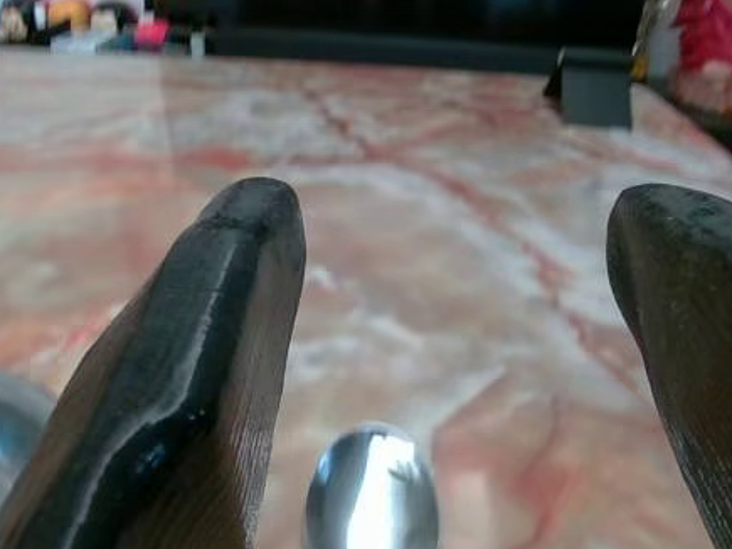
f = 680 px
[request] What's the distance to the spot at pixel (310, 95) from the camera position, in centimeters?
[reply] Roughly 71.8 cm.
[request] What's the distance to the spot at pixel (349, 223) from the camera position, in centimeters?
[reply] Roughly 42.7 cm.
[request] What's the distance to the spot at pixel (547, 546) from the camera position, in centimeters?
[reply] Roughly 22.0 cm.
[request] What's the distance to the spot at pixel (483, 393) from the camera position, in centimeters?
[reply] Roughly 29.0 cm.
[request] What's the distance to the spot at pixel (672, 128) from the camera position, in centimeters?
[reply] Roughly 66.6 cm.
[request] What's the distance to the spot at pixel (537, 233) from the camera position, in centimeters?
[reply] Roughly 43.1 cm.
